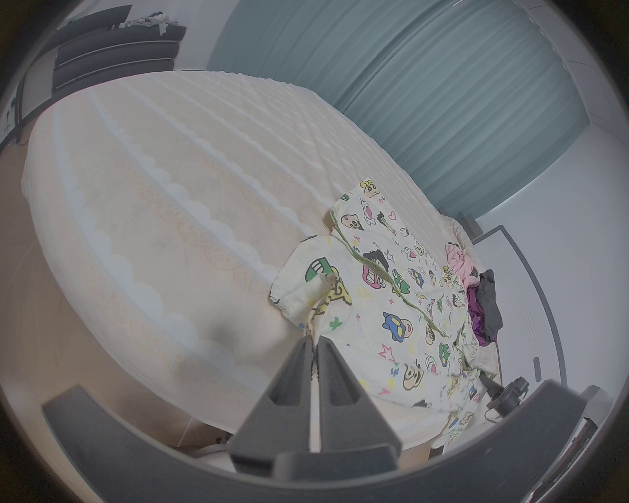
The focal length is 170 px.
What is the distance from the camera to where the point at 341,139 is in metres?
0.520

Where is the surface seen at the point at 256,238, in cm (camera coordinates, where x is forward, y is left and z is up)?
(15.2, 5.2, 1.2)

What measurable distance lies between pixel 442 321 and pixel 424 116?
1.543 metres

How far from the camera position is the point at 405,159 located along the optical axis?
1.264 meters

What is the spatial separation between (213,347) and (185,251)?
2.82 inches

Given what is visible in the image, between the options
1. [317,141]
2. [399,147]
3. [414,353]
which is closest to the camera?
[414,353]

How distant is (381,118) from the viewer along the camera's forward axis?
111.5cm

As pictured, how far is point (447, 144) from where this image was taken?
3.425ft

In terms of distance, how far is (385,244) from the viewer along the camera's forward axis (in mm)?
290

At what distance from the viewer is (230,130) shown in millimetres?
214

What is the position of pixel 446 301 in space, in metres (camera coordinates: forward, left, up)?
(0.361, -0.346, -0.130)

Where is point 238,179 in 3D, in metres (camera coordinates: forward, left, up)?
(0.174, 0.084, 0.081)

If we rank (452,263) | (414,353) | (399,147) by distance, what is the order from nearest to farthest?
1. (414,353)
2. (452,263)
3. (399,147)

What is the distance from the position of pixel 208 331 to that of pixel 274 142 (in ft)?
0.970

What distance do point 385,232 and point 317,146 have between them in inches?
9.70

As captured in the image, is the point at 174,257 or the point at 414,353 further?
the point at 414,353

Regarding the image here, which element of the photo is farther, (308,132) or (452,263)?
(452,263)

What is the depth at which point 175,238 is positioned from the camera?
0.355 ft

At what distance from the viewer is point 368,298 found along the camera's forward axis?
19.0cm

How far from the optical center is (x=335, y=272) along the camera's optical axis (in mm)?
181

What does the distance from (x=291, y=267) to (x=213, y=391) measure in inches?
4.56

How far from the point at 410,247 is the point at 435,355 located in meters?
0.241

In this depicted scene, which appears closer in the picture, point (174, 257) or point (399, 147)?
point (174, 257)
